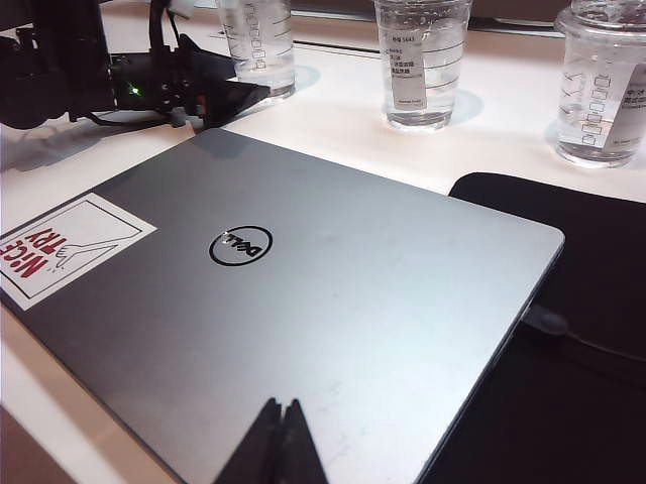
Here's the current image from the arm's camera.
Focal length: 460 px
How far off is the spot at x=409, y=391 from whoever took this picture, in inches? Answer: 7.7in
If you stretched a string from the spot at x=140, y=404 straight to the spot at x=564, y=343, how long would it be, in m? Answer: 0.201m
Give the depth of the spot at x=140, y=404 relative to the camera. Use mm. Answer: 203mm
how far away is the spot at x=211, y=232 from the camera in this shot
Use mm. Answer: 298mm
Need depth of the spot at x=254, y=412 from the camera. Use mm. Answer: 194mm
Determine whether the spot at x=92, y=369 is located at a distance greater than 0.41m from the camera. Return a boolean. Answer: false
